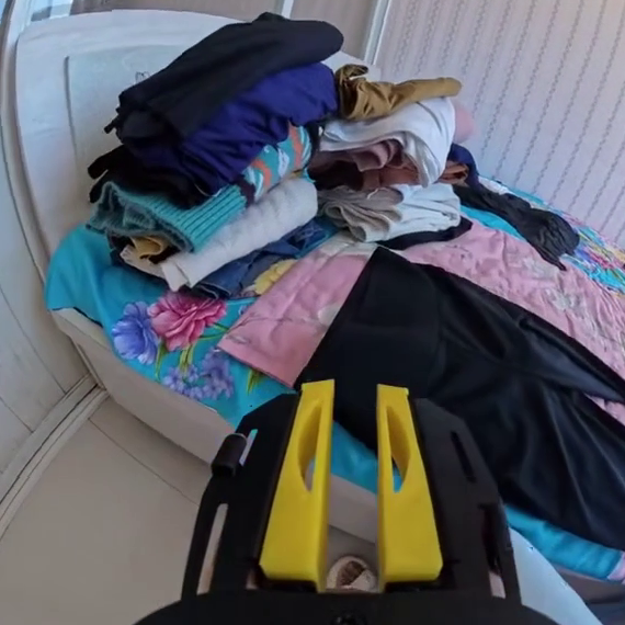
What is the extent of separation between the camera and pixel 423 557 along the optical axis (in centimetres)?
4.9

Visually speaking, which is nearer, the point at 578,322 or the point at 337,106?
the point at 337,106

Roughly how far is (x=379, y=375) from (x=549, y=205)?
180.5cm

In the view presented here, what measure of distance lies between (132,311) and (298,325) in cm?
27.3

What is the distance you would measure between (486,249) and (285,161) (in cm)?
51.6

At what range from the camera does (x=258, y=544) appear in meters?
0.06

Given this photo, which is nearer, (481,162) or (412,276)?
(412,276)

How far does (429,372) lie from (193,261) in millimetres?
329

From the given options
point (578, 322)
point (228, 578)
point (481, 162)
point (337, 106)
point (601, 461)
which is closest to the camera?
point (228, 578)

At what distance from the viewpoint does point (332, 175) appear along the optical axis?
1.986 feet

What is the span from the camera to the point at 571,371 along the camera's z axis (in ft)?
1.19

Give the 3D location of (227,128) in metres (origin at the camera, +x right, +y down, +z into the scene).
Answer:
(-0.105, -0.219, 0.338)

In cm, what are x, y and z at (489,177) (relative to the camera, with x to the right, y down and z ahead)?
(103.6, -89.3, 165.0)

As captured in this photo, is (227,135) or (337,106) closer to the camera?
(227,135)

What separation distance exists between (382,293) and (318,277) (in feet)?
0.33

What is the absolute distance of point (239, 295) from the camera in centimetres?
45.9

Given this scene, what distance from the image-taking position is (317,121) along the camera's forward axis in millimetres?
453

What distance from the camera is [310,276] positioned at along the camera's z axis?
0.48 metres

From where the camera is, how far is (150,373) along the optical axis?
42.4cm

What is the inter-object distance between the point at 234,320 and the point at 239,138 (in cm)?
23.2

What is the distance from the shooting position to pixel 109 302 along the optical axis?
466 millimetres

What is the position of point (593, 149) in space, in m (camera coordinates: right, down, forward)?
(1.524, -1.073, 1.205)

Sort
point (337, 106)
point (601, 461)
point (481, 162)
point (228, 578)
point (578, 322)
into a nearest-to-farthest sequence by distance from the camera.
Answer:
point (228, 578)
point (601, 461)
point (337, 106)
point (578, 322)
point (481, 162)
